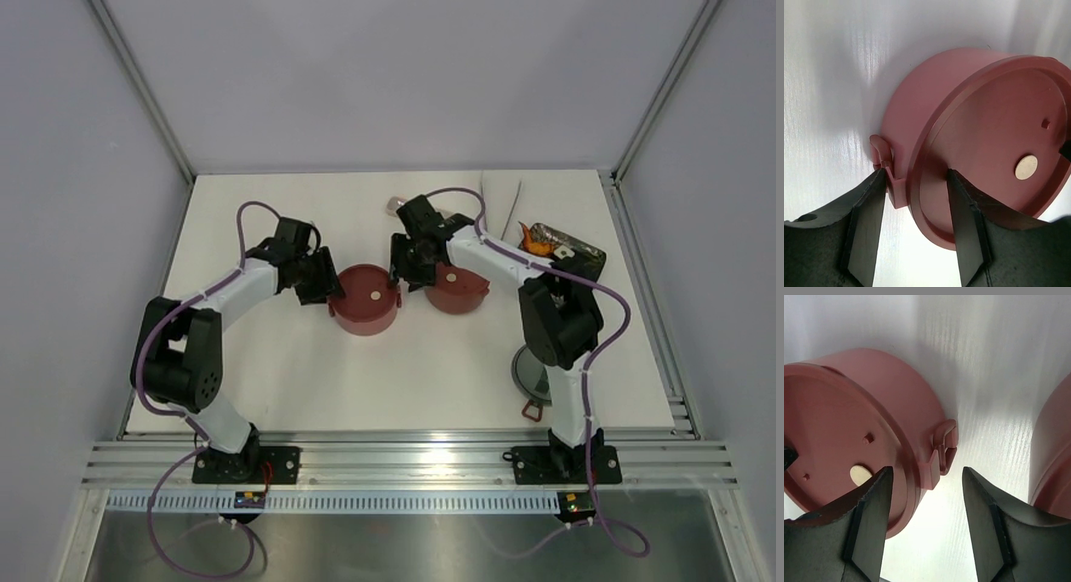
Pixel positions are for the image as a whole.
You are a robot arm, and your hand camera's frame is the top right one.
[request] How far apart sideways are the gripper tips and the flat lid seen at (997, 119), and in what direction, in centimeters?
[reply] right: 5.0 cm
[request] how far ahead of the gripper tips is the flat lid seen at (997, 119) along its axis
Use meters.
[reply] approx. 0.025 m
